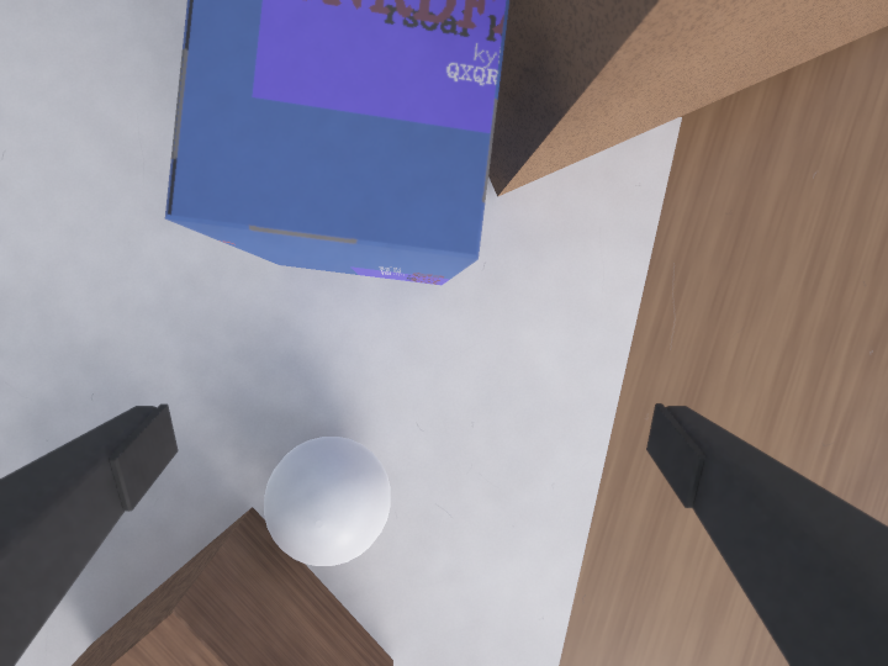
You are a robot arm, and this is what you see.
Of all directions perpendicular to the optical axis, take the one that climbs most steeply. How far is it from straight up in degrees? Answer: 85
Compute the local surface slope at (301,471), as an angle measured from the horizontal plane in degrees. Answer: 48
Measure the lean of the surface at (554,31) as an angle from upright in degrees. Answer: 0
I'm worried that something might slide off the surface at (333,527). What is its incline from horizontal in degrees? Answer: 11
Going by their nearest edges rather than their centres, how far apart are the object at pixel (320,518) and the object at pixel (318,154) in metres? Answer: 0.058
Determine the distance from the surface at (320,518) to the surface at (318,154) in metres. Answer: 0.108
